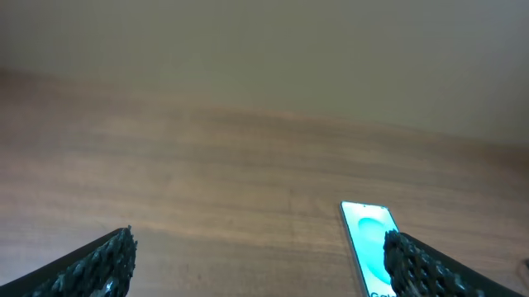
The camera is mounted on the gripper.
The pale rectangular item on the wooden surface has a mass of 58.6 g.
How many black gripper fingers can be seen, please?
Two
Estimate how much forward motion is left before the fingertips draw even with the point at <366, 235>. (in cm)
Something like 16.7 cm.
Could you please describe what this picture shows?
A brown wooden surface in front of a plain greyish wall, with a pale rectangular item bearing a turquoise circle near the right-hand one of two black gripper fingers.
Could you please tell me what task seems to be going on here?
Possibly reaching for a flat, pale item
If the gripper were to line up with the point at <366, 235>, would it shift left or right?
Right, no doubt.
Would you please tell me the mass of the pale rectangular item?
58.6 g
